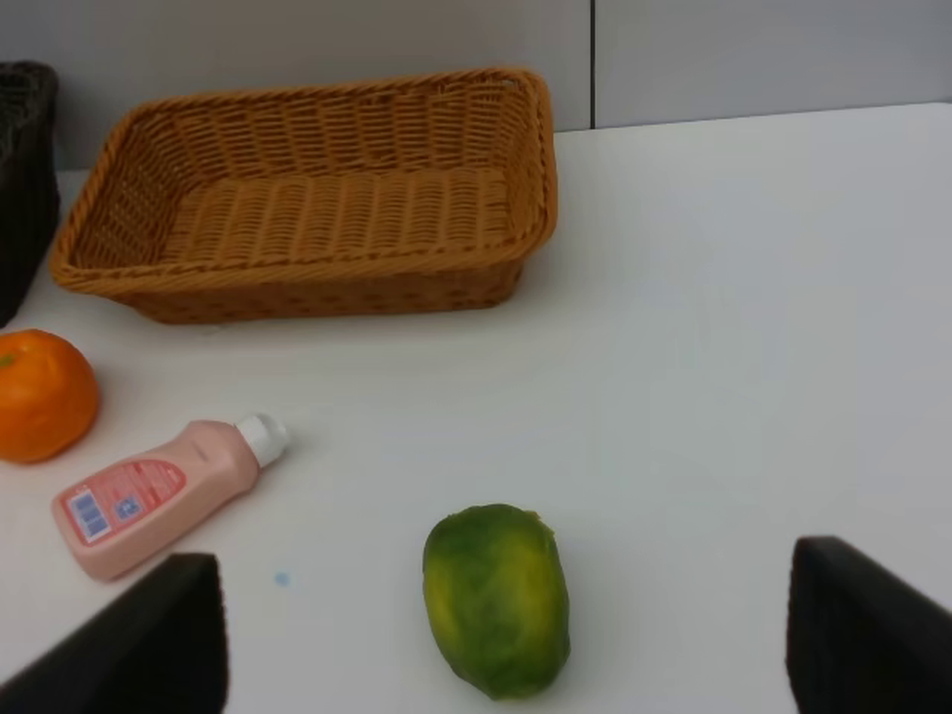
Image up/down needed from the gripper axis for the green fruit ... down
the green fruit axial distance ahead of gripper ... 19 centimetres
